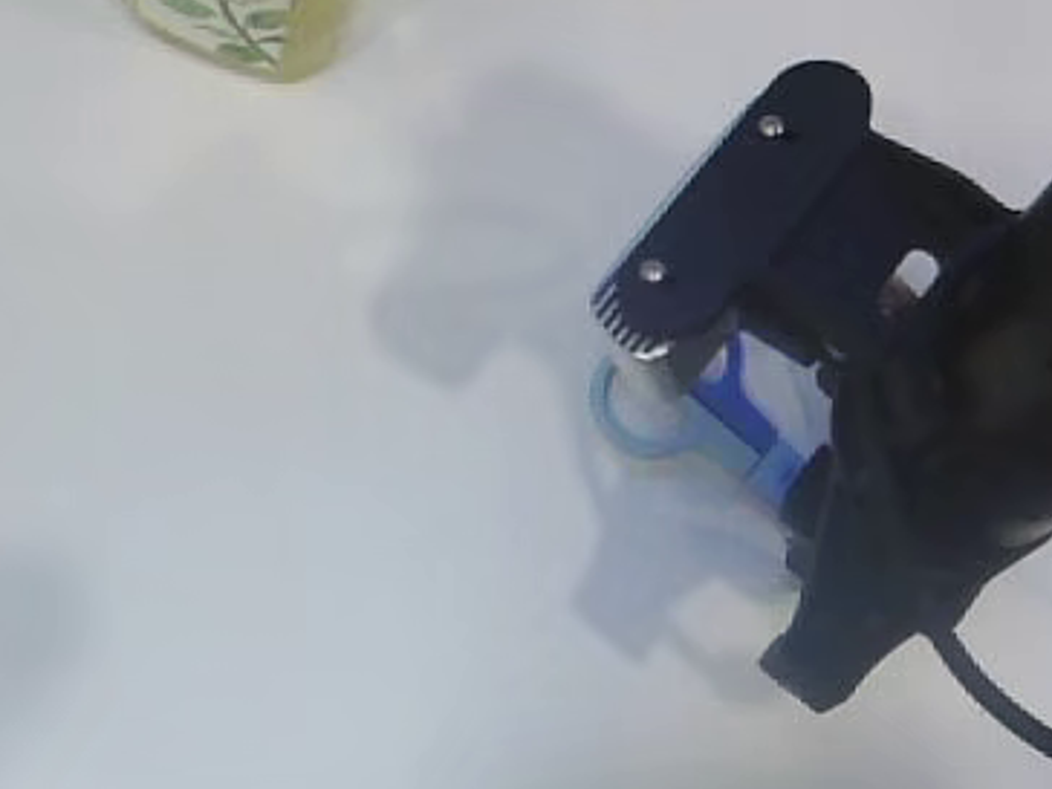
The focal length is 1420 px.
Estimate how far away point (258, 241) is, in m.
0.391
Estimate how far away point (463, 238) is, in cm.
41.0
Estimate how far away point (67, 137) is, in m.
0.379
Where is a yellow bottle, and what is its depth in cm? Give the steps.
Location: (267, 18)
Edges: (140, 20), (345, 20)
Size in the image = 345 - 140 = 205 px
Physical size: about 5.4 cm
Distance = focal length * physical size / size in the image = 1420 * 5.4 / 205 = 37.4 cm
